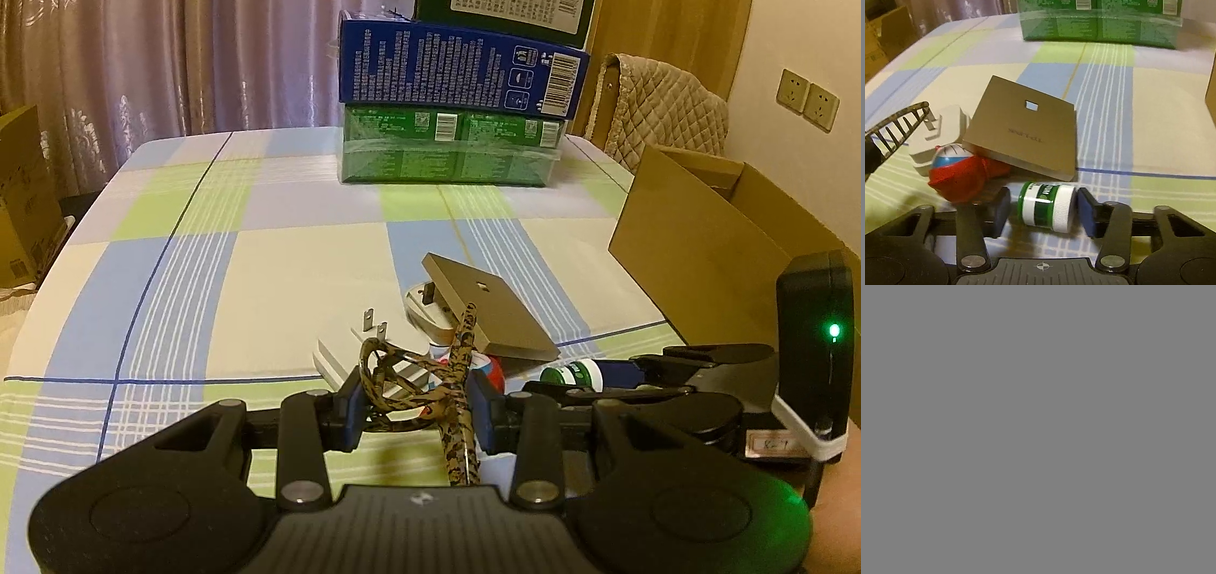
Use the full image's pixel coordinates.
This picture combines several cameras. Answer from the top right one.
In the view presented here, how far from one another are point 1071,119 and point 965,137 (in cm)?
10.2

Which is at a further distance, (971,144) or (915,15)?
(915,15)

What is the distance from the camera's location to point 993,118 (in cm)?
18.4

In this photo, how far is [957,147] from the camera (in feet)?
0.55

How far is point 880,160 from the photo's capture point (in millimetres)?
115

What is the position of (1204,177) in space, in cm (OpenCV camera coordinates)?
(13.5, 3.0, 16.0)

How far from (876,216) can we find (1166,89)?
334 millimetres

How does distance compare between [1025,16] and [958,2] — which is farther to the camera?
[958,2]

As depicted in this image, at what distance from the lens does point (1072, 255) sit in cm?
14.1

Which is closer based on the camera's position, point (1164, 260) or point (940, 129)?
point (1164, 260)

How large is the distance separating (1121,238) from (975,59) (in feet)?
1.22

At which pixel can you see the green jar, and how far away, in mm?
(1045, 210), 139 mm

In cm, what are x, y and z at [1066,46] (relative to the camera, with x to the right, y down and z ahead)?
(4.1, -14.9, 35.2)

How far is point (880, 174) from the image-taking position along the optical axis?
213mm

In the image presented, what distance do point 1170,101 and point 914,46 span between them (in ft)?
1.83

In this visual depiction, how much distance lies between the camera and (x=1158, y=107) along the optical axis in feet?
0.74

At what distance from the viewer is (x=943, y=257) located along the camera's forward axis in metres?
0.14

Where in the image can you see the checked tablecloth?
(1106, 119)

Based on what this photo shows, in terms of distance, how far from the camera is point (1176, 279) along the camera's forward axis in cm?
4.6
